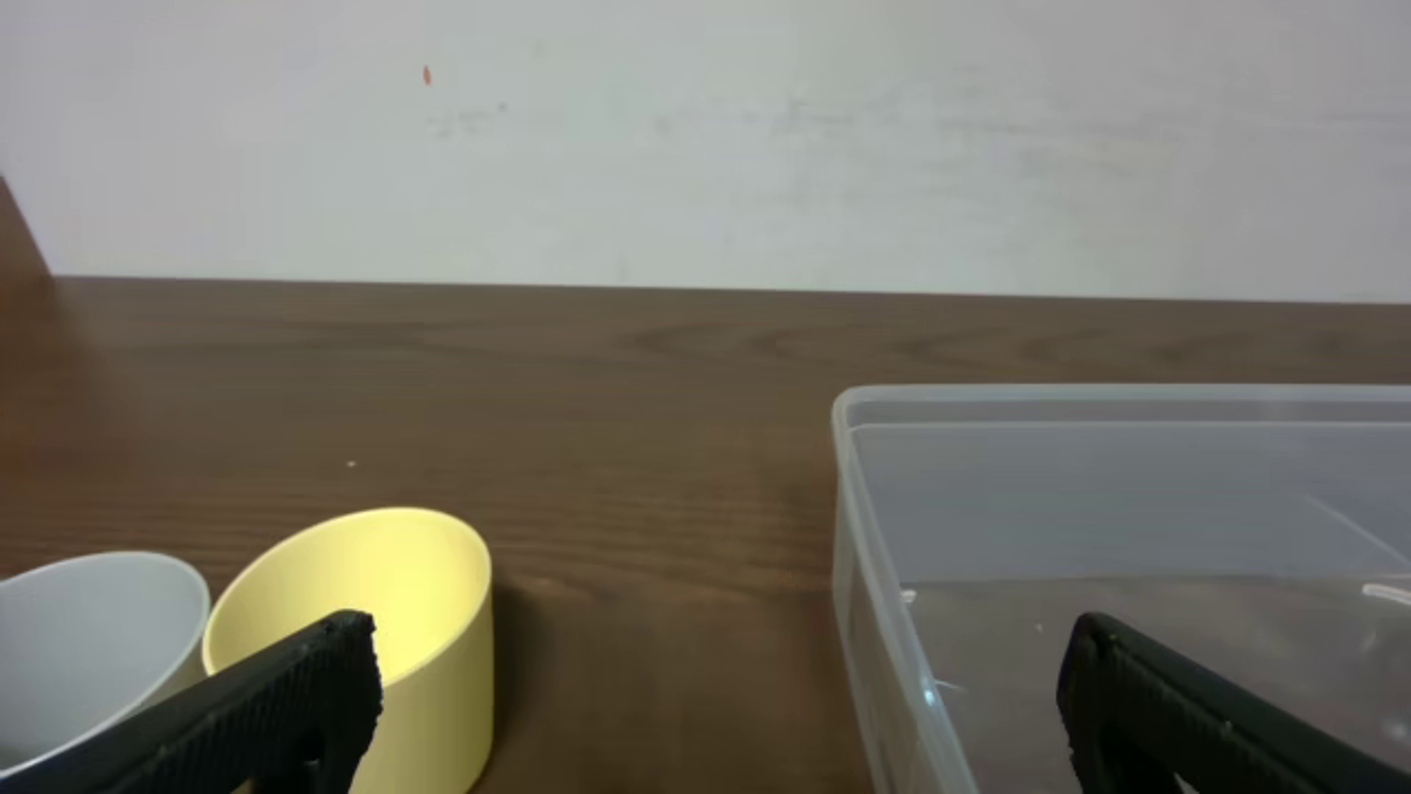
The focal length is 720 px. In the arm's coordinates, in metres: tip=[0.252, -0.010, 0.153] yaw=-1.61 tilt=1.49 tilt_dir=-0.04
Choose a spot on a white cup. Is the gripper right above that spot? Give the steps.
White cup: pixel (104, 614)
Spot straight below the gripper: below the image
Error right in the image: about -0.186 m
Error up in the image: about 0.090 m
Image right, in the arm's axes = (cos(yaw), sin(yaw)) = (cos(-1.61), sin(-1.61)) = (-0.039, -0.999)
Image up, in the arm's axes = (-sin(yaw), cos(yaw)) = (0.999, -0.039)
Move = error right * image right + error up * image up = -0.186 * (-0.039, -0.999) + 0.090 * (0.999, -0.039) = (0.097, 0.182) m
Goal = tip + move = (0.252, -0.010) + (0.097, 0.182) = (0.349, 0.172) m
Length of the move = sqrt(0.097^2 + 0.182^2) = 0.206 m
Lined up (within 0.02 m)? 0.206 >= 0.02, so no
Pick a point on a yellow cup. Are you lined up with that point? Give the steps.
Yellow cup: pixel (393, 563)
Spot straight below the gripper: below the image
Error right in the image: about -0.105 m
Error up in the image: about 0.115 m
Image right, in the arm's axes = (cos(yaw), sin(yaw)) = (cos(-1.61), sin(-1.61)) = (-0.039, -0.999)
Image up, in the arm's axes = (-sin(yaw), cos(yaw)) = (0.999, -0.039)
Move = error right * image right + error up * image up = -0.105 * (-0.039, -0.999) + 0.115 * (0.999, -0.039) = (0.119, 0.100) m
Goal = tip + move = (0.252, -0.010) + (0.119, 0.100) = (0.371, 0.090) m
Length of the move = sqrt(0.119^2 + 0.100^2) = 0.155 m
Lined up (within 0.02 m)? 0.155 >= 0.02, so no
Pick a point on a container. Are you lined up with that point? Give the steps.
Container: pixel (1193, 508)
Spot straight below the gripper: below the image
Error right in the image: about 0.218 m
Error up in the image: about 0.182 m
Image right, in the arm's axes = (cos(yaw), sin(yaw)) = (cos(-1.61), sin(-1.61)) = (-0.039, -0.999)
Image up, in the arm's axes = (-sin(yaw), cos(yaw)) = (0.999, -0.039)
Move = error right * image right + error up * image up = 0.218 * (-0.039, -0.999) + 0.182 * (0.999, -0.039) = (0.173, -0.225) m
Goal = tip + move = (0.252, -0.010) + (0.173, -0.225) = (0.425, -0.235) m
Length of the move = sqrt(0.173^2 + (-0.225)^2) = 0.284 m
Lined up (within 0.02 m)? 0.284 >= 0.02, so no
